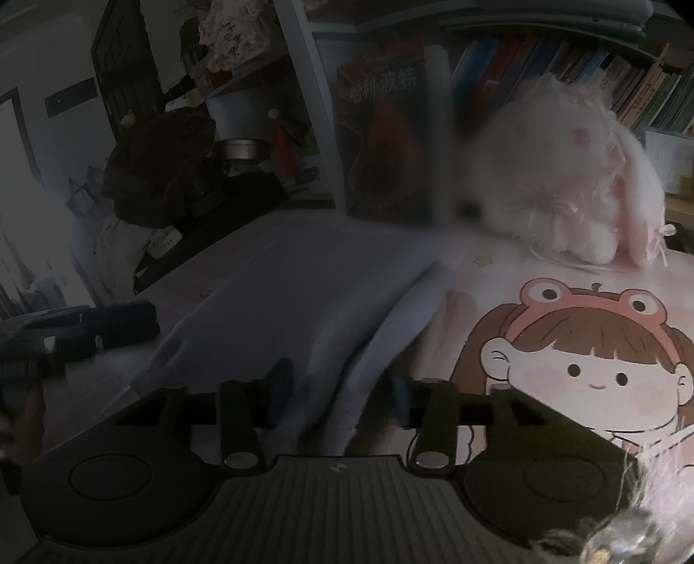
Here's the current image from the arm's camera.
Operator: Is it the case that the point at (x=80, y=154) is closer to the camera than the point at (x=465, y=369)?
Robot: Nope
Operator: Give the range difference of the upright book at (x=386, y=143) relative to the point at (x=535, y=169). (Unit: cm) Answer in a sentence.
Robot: The upright book at (x=386, y=143) is farther by 13.1 centimetres.
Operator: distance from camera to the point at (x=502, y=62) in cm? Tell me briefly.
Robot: About 31.1 centimetres.
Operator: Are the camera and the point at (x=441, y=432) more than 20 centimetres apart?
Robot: Nope
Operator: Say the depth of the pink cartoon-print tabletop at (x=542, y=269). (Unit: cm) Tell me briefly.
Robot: Maybe 25.8 centimetres.
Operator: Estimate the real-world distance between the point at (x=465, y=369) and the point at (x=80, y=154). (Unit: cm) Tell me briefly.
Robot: 282.8 centimetres or so.
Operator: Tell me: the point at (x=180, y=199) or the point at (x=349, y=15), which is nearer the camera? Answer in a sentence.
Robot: Pretty sure it's the point at (x=349, y=15).
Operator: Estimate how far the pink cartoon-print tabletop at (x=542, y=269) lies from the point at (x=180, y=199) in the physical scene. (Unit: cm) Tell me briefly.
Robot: Somewhere around 60.5 centimetres.
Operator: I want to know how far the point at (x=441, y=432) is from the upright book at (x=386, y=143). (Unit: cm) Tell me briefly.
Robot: Approximately 38.2 centimetres.
